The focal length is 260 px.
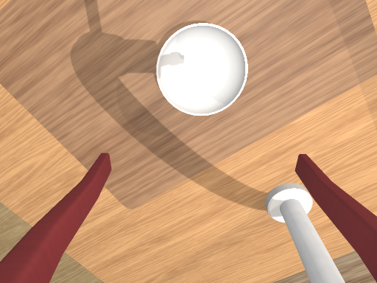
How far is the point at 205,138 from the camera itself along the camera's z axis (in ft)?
1.555

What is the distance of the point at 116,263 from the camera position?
63.2 centimetres

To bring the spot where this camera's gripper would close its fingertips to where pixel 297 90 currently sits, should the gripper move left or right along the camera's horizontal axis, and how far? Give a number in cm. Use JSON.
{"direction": "right", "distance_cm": 17.4}

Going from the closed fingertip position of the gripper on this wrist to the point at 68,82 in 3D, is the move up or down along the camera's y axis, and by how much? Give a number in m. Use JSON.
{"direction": "up", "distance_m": 0.109}

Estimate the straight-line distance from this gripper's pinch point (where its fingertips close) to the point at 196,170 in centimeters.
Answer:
36.0

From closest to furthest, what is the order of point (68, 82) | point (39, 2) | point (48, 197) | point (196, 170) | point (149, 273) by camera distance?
1. point (39, 2)
2. point (68, 82)
3. point (196, 170)
4. point (48, 197)
5. point (149, 273)

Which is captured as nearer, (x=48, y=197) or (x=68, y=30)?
(x=68, y=30)

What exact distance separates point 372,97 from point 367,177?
0.170 metres

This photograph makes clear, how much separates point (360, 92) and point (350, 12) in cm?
13.1

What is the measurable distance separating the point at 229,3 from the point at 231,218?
413 mm

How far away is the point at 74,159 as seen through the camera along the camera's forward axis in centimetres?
49.6

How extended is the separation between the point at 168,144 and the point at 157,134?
0.094ft

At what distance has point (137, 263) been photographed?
63.2cm

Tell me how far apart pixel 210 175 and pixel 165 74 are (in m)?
0.219

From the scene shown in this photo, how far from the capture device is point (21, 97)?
1.441ft

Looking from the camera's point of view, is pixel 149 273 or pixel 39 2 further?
pixel 149 273

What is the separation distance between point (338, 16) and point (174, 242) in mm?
535

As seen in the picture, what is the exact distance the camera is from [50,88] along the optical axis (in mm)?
432

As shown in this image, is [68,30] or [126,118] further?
[126,118]

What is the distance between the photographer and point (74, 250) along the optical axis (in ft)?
2.005

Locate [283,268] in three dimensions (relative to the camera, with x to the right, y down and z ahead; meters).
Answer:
(0.236, 0.314, 0.639)

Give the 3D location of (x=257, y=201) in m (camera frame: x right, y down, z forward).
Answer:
(0.144, 0.126, 0.542)

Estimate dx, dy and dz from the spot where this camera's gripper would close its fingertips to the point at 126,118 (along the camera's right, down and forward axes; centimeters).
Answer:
(-11.8, -5.2, 30.8)

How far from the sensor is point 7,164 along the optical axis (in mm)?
502

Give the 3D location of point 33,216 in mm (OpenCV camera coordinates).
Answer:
(-338, 165, 564)

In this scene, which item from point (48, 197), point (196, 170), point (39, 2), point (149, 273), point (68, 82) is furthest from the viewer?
point (149, 273)

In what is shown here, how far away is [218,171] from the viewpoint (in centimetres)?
50.8
